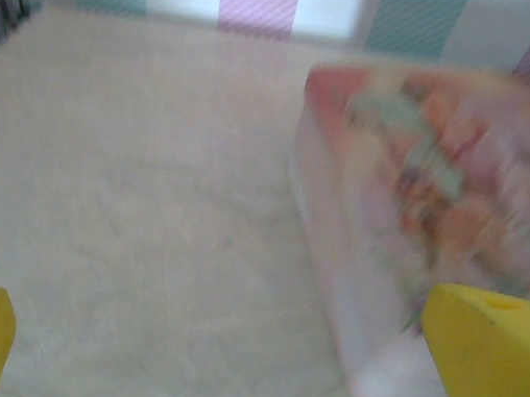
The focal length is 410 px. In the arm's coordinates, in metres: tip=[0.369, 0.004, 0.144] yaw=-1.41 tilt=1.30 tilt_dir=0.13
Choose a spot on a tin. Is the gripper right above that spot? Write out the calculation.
Tin: pixel (429, 203)
Spot straight below the gripper: below the picture
Gap right in the picture ~ 0.100 m
Gap up in the picture ~ 0.076 m
Picture right, in the arm's axes = (cos(yaw), sin(yaw)) = (cos(-1.41), sin(-1.41)) = (0.160, -0.987)
Picture up, in the arm's axes = (-sin(yaw), cos(yaw)) = (0.987, 0.160)
Move = gap right * picture right + gap up * picture up = 0.100 * (0.160, -0.987) + 0.076 * (0.987, 0.160) = (0.091, -0.087) m
Target = tip + move = (0.369, 0.004) + (0.091, -0.087) = (0.460, -0.083) m
Distance to move = sqrt(0.091**2 + (-0.087)**2) = 0.126 m
Lined up (within 0.02 m)? 0.126 >= 0.02, so no
